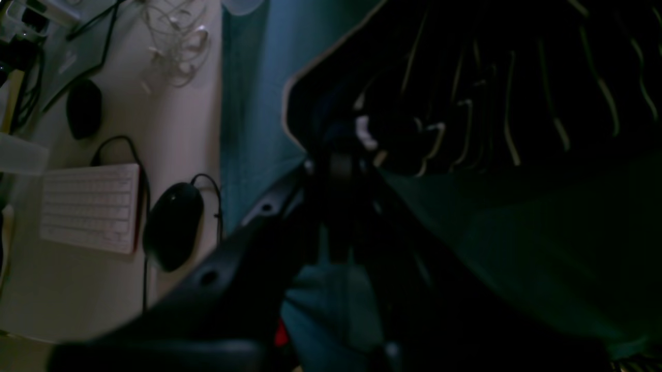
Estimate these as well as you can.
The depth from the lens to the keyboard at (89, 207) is 17 in.
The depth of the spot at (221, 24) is 15 in.
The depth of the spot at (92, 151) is 19 in.
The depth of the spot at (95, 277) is 16 in.
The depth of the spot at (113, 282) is 16 in.
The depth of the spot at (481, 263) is 8 in.
